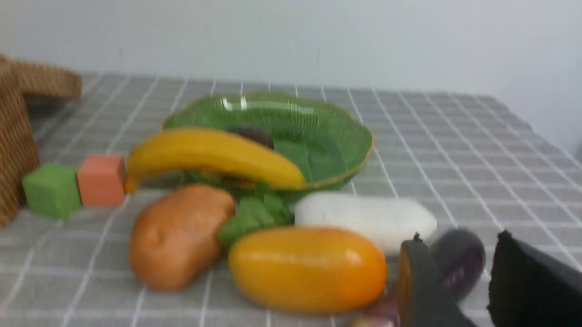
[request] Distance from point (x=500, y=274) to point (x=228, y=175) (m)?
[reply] 0.319
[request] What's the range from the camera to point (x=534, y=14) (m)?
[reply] 0.722
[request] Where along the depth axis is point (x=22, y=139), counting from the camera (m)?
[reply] 0.402
